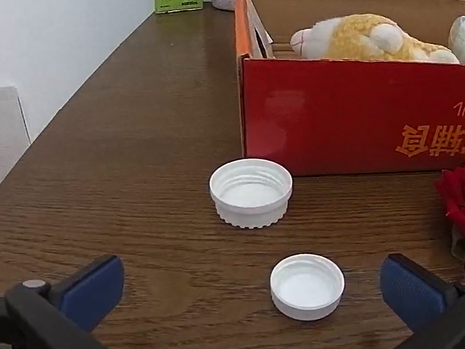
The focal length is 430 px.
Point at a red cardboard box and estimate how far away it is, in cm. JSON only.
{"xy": [371, 120], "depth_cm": 22.5}
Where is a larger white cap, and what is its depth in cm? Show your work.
Position in the image: (251, 193)
Opposite edges: (209, 193), (292, 193)
Size in pixels = 292 - 209 = 83 px
Real size ≈ 4.1 cm
Distance from the camera = focal length * real size / size in pixels = 430 * 4.1 / 83 = 21.2 cm
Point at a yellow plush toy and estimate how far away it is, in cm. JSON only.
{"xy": [376, 37], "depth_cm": 26.6}
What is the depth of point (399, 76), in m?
0.210
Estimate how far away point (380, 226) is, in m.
0.210
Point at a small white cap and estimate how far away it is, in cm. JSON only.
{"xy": [306, 287], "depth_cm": 17.0}
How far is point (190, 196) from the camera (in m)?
0.237
